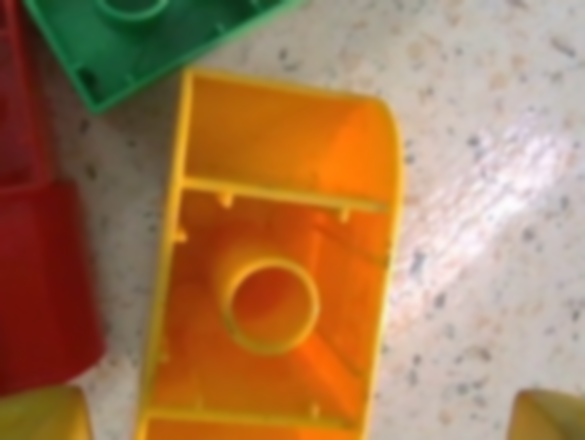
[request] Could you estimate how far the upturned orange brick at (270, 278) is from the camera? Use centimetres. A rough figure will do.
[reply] roughly 10 centimeters
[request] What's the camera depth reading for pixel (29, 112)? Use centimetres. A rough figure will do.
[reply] roughly 10 centimeters
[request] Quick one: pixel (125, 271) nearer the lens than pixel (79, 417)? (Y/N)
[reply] N
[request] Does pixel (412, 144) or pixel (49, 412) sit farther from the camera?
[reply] pixel (412, 144)
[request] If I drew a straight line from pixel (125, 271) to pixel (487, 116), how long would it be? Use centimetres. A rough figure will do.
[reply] roughly 8 centimeters
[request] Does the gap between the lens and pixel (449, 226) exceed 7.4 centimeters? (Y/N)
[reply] Y
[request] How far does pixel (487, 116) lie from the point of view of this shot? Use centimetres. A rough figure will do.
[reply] roughly 14 centimeters
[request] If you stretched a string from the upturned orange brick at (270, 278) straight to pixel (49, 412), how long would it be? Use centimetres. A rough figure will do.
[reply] roughly 3 centimeters
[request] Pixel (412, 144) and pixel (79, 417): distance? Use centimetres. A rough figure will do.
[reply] roughly 8 centimeters
